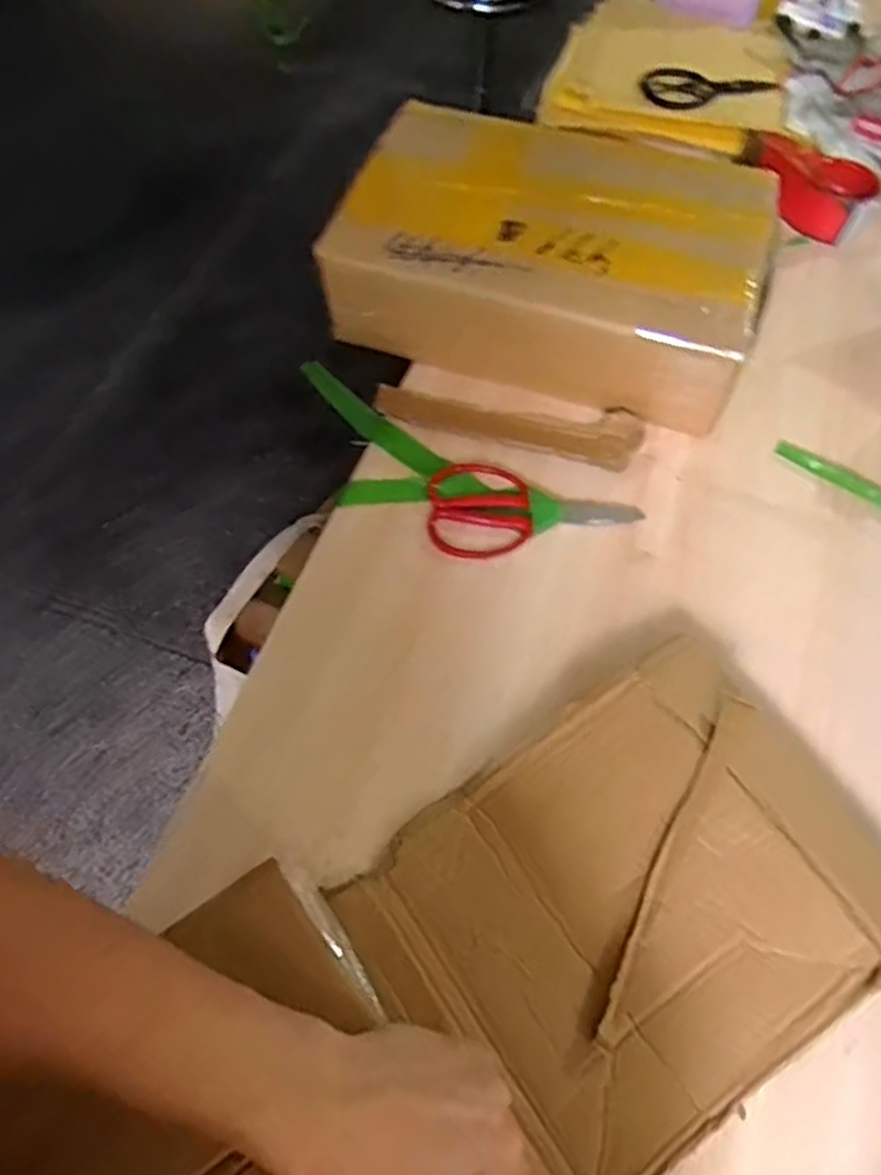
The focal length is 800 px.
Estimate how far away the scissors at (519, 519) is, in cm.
70.9
